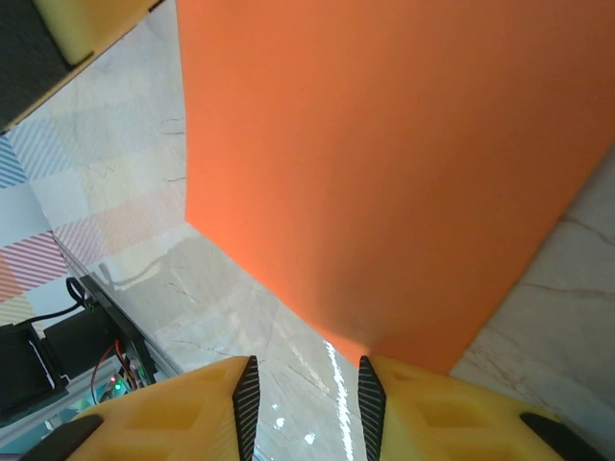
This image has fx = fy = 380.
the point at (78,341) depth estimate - 39 centimeters.
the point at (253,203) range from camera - 11 centimeters.
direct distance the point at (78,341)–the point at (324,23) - 43 centimeters.
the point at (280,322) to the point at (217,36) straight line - 8 centimeters.
